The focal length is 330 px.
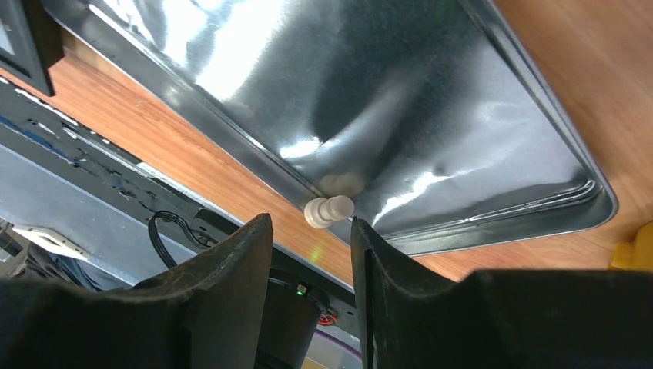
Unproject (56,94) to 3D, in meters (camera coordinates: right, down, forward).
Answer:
(-0.164, -0.054, 0.201)

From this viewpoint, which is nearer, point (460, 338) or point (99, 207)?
point (460, 338)

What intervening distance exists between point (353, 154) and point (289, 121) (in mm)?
31

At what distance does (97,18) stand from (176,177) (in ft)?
0.368

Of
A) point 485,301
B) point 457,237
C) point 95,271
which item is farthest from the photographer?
point 95,271

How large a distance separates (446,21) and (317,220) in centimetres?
10.7

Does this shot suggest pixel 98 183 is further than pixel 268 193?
Yes

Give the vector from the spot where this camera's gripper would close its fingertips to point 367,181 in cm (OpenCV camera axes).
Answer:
(2.7, -1.8, 0.5)

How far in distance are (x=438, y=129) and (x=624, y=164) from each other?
0.188 feet

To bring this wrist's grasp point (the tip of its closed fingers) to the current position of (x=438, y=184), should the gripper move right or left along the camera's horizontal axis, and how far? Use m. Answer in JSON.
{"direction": "right", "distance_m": 0.054}

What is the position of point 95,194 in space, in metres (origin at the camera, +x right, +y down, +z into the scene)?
(-0.212, 0.011, 0.305)

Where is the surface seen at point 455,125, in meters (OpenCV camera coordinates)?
(0.045, -0.019, 0.112)

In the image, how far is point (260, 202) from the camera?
20.9cm

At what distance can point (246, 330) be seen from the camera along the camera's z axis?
0.099m

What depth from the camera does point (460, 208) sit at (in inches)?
5.66

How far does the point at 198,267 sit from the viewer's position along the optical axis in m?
0.087

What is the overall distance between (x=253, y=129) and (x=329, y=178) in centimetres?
4.3

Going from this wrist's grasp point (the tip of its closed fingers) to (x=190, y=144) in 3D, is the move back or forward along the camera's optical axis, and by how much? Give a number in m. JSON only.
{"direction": "forward", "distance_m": 0.038}

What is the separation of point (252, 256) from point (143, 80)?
0.312 feet

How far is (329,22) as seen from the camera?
101 millimetres

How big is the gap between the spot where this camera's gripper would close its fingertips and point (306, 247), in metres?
0.090

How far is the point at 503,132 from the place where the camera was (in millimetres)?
108

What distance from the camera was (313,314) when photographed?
0.260 meters

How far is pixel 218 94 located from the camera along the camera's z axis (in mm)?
144

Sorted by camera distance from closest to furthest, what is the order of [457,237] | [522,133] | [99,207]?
[522,133] < [457,237] < [99,207]

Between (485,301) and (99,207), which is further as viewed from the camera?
(99,207)

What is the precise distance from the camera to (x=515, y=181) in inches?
4.79
